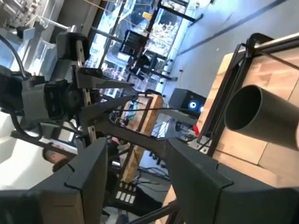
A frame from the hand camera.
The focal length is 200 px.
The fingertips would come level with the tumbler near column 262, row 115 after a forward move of 16.6 cm.
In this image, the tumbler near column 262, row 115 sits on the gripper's right.
